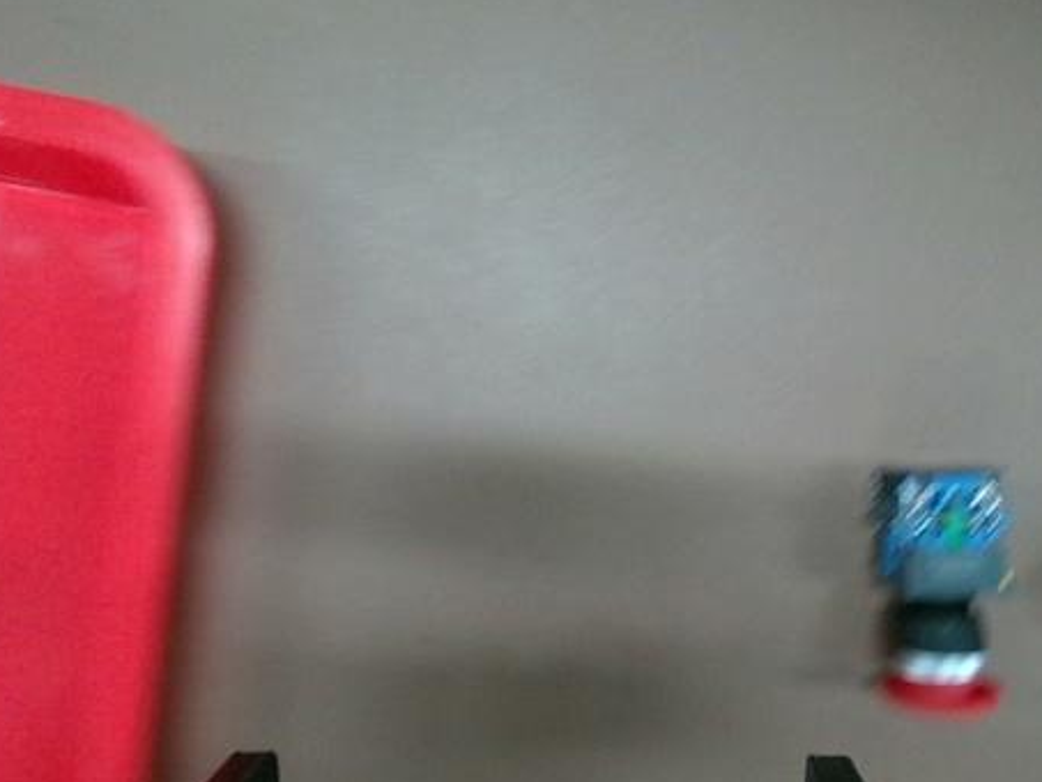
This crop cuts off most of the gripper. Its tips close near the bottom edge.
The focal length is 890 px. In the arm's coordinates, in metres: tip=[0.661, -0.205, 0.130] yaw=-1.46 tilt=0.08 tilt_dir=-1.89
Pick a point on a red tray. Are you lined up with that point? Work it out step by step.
Red tray: pixel (33, 231)
Going straight down, the gripper lands at: (542, 575)
Error right in the image ≈ -0.155 m
Error up in the image ≈ 0.116 m
Image right, in the arm's axes = (cos(yaw), sin(yaw)) = (cos(-1.46), sin(-1.46)) = (0.111, -0.994)
Image up, in the arm's axes = (-sin(yaw), cos(yaw)) = (0.994, 0.111)
Move = error right * image right + error up * image up = -0.155 * (0.111, -0.994) + 0.116 * (0.994, 0.111) = (0.098, 0.167) m
Goal = tip + move = (0.661, -0.205) + (0.098, 0.167) = (0.759, -0.038) m
Length of the move = sqrt(0.098^2 + 0.167^2) = 0.194 m
Lined up (within 0.02 m)? 0.194 >= 0.02, so no
